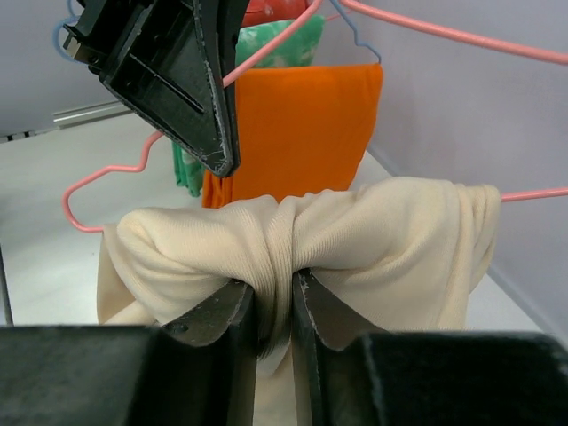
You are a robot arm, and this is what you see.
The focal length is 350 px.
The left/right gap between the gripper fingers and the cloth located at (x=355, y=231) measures 3.1 centimeters right.
